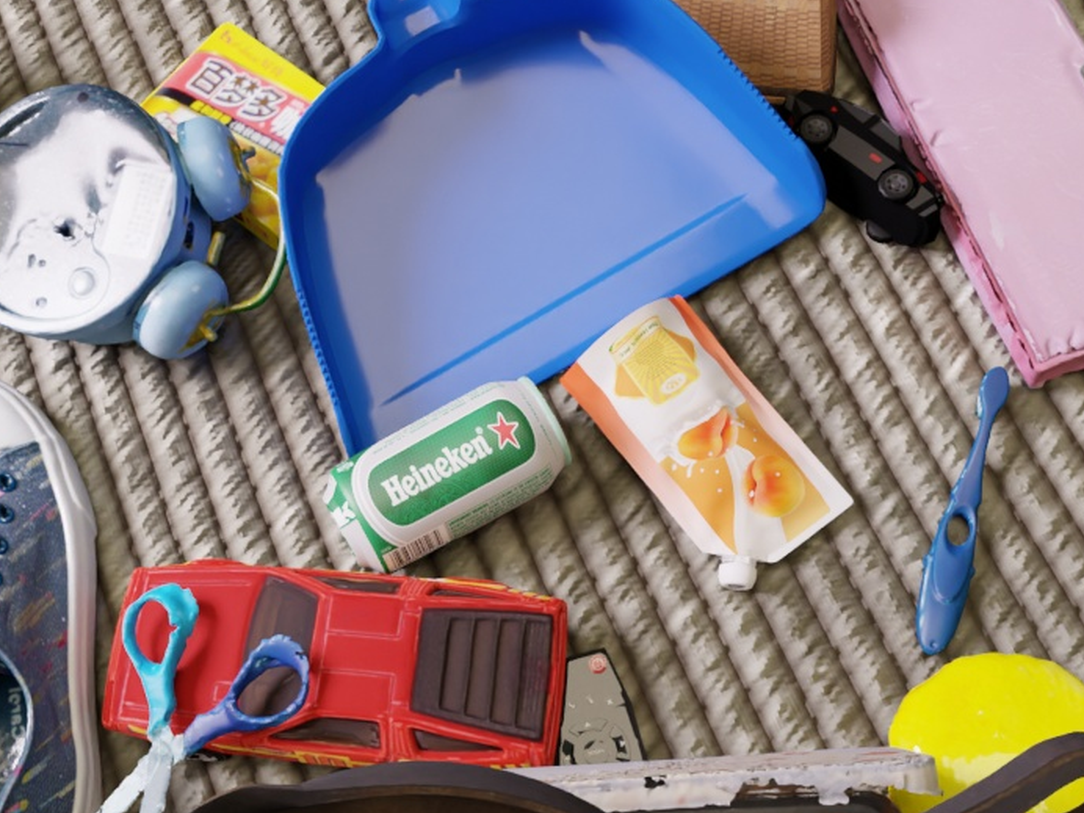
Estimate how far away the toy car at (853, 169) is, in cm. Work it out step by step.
Edge pixels: (808, 90), (921, 247)
Actual size ≈ 8.8 cm
Size in pixels = √((921 - 808)² + (247 - 90)²) = 193 px
Focal length ≈ 1440 px
Depth = focal length × actual size / size in pixels = 1440 × 8.8 / 193 = 65.7 cm
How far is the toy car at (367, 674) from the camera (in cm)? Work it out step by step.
Edge pixels: (109, 648), (566, 686)
Actual size ≈ 18.8 cm
Size in pixels = √((566 - 109)² + (686 - 648)²) = 459 px
Depth = focal length × actual size / size in pixels = 1440 × 18.8 / 459 = 59.0 cm
